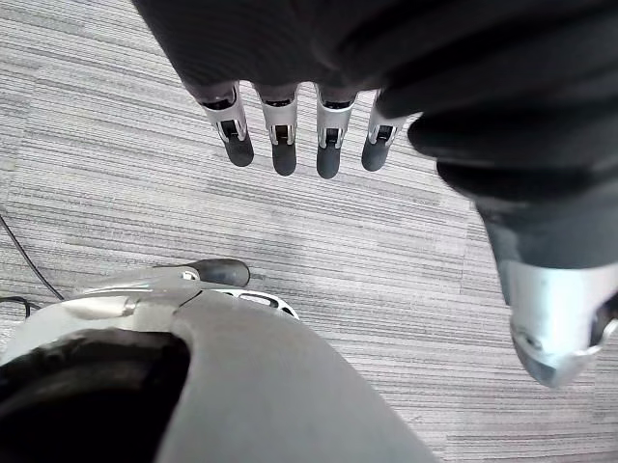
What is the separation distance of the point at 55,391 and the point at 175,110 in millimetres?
555

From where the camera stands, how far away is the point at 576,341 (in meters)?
0.088

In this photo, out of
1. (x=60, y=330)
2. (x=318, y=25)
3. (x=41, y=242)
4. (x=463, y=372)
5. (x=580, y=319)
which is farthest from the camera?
(x=463, y=372)

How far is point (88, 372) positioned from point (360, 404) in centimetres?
10.0

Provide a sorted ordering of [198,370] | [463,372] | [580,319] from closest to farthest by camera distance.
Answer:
1. [580,319]
2. [198,370]
3. [463,372]

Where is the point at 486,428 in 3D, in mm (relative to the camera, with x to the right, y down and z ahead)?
(404, 455, 710)

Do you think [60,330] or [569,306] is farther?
[60,330]

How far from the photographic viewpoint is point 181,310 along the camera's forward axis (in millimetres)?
145

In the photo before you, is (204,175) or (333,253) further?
(333,253)

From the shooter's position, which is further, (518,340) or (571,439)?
(571,439)

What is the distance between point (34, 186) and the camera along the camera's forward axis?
500 millimetres

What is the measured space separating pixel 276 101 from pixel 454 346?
729 millimetres

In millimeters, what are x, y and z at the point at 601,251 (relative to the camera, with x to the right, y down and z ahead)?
(65, 3, 68)

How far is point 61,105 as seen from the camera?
1.663ft

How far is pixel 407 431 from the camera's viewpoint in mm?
107

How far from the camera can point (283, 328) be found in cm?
13.4

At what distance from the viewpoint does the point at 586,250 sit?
6.8 cm

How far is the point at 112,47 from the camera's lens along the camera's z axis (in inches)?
20.50

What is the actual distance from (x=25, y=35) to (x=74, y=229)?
0.347 metres

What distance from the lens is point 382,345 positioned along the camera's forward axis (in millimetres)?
653

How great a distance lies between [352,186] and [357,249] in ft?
0.443

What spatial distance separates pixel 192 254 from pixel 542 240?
559mm

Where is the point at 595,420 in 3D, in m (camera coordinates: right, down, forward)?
(0.748, 0.486, 0.783)
